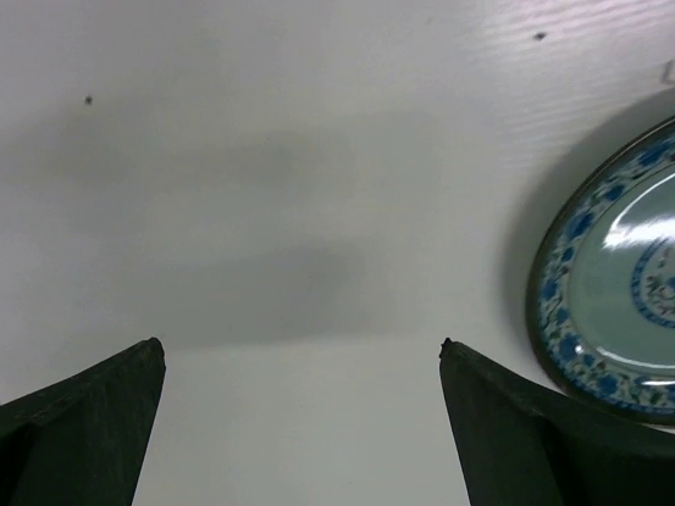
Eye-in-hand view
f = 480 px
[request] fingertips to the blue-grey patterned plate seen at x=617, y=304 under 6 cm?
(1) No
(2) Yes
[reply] (1) No
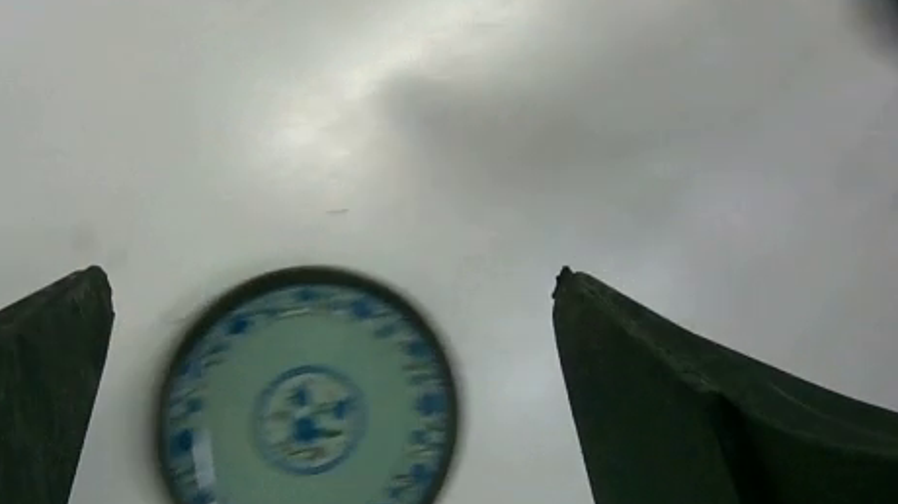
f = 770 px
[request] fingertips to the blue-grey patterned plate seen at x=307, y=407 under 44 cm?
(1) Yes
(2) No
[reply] (1) Yes
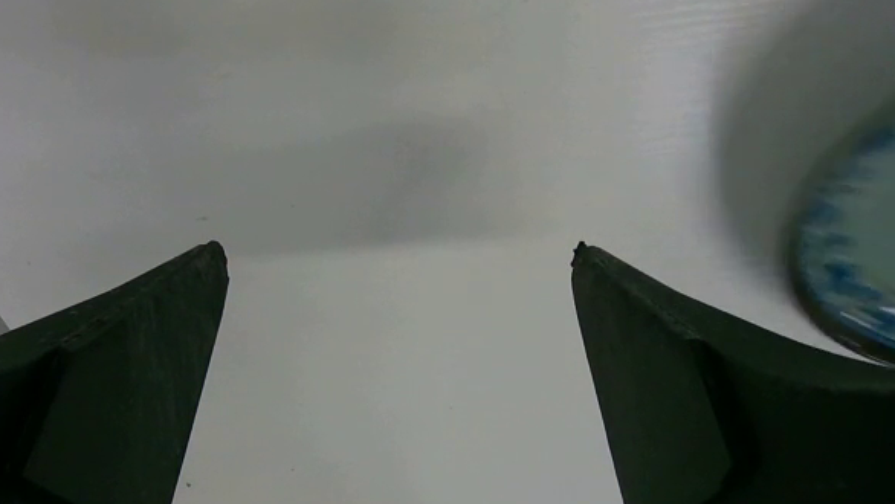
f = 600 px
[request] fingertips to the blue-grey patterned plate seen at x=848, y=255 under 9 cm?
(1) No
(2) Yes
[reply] (1) No
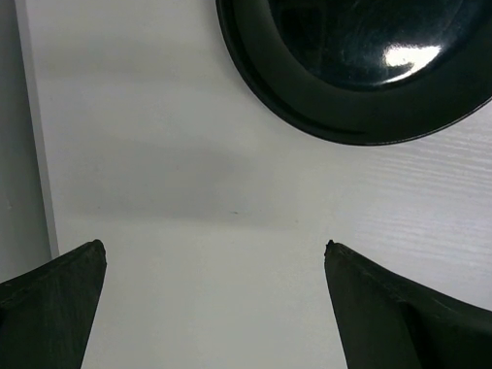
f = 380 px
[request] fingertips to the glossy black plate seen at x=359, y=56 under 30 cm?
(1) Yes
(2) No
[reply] (1) Yes
